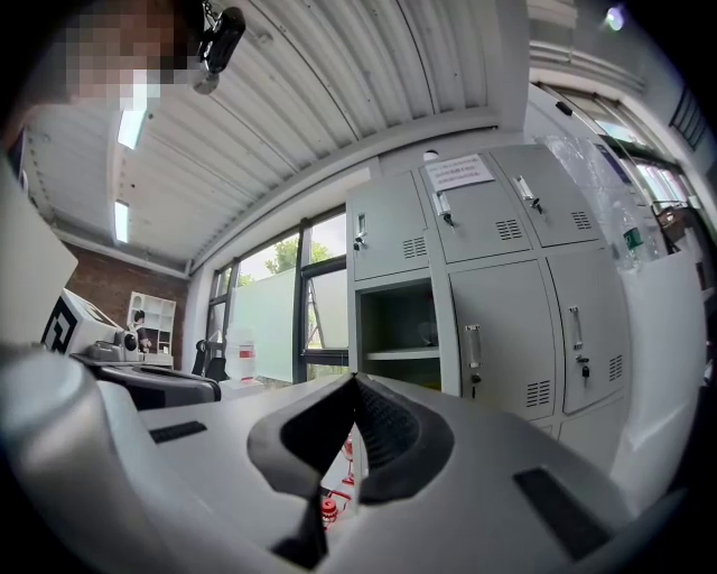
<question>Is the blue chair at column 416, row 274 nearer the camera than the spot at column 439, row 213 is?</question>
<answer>I can't answer that: there isn't a blue chair in the photo.</answer>
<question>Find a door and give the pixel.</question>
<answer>column 499, row 338</answer>
